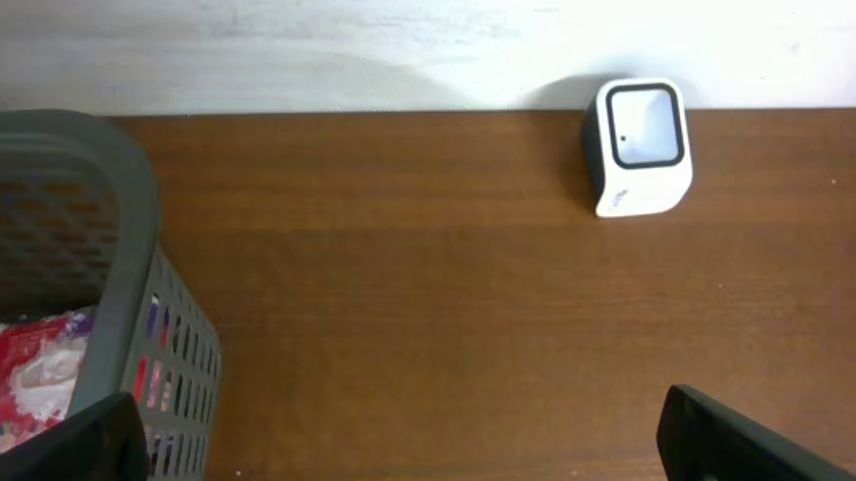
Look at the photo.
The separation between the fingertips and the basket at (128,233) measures 7.8 inches.
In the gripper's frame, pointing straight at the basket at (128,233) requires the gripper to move down.
